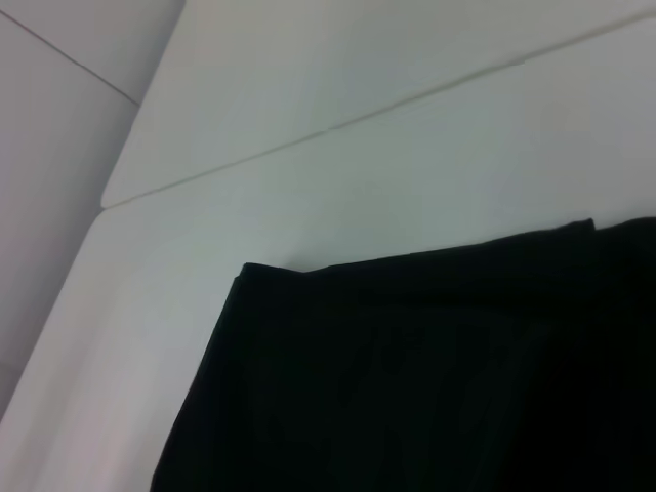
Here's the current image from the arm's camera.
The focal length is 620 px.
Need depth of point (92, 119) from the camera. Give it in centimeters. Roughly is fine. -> 86 cm
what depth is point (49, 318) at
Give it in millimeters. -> 733 mm
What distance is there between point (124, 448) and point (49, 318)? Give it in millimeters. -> 316 mm
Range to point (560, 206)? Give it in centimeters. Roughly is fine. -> 30 cm
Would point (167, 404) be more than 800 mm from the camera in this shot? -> no
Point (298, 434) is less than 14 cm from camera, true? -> no
